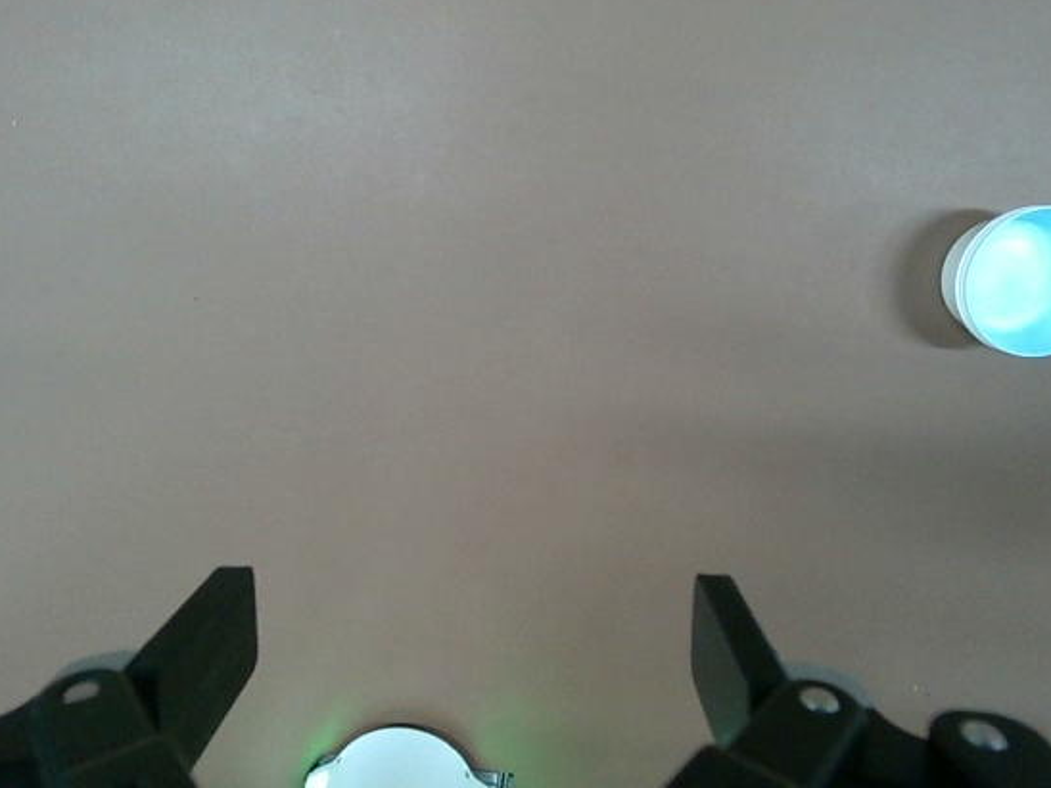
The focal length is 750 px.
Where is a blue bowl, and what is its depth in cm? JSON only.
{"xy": [1028, 275], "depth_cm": 62.2}
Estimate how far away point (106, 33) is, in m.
0.614
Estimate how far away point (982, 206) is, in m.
0.623
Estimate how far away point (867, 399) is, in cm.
65.6
